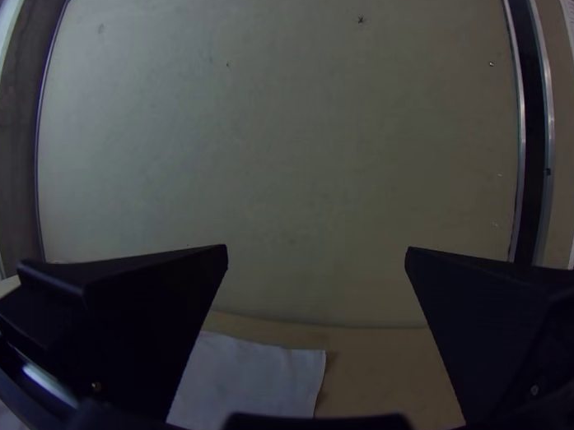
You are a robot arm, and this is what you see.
Pixel <440, 97> is at a depth of 474 millimeters.
Looking at the t-shirt at <254, 376> and pixel <282, 178>, the one further back is pixel <282, 178>.
From the lens, pixel <439, 217> is about 514 millimeters away.
Seen from the camera, pixel <264, 158> lies at a depth of 568 millimeters.
The camera sees pixel <333, 178> at a depth of 546 millimeters.
Between pixel <333, 178> and pixel <264, 158>, the distance is 144 millimeters.
The camera depth at pixel <236, 90> is 559 millimeters.
